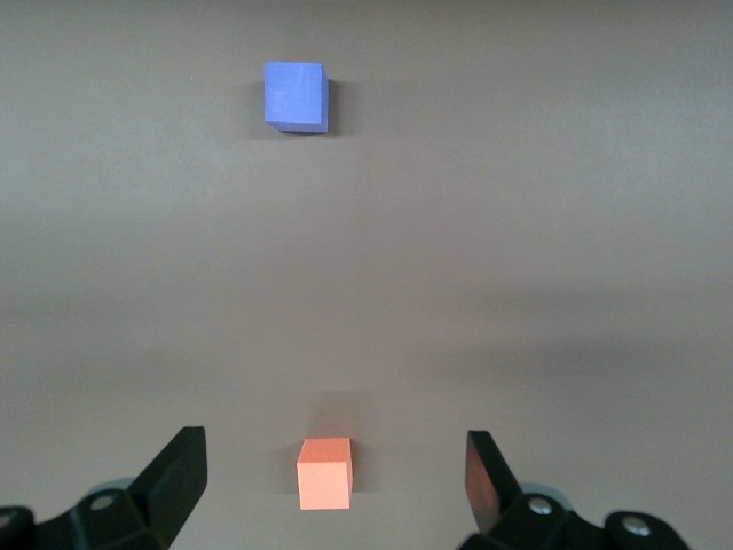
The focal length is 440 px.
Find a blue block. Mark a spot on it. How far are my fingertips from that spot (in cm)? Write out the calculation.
Where the fingertips would meet: at (340, 438), depth ≈ 16.4 cm
Blue block: at (296, 86), depth ≈ 45.4 cm
Ahead = object depth - fingertip depth = 45.4 - 16.4 = 29.0 cm
Right of the fingertips ≈ -6.5 cm
Down from the fingertips ≈ -25.5 cm
Total distance = sqrt(ahead^2 + right^2 + down^2) = sqrt(29.0^2 + (-6.5)^2 + (-25.5)^2) = 39.2 cm
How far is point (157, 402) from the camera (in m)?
0.581
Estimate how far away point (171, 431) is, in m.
0.587
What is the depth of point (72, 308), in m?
0.560
